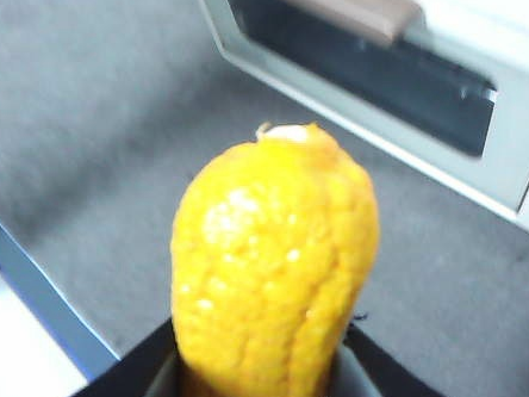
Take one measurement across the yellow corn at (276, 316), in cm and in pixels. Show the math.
Real span ≈ 3.4 cm
Opposite edges: (171, 316), (350, 317)
Span in the image = √((350 - 171)² + (317 - 316)²) = 179 px
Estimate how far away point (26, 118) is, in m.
0.569
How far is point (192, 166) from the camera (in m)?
0.495
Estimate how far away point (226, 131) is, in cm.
50.1
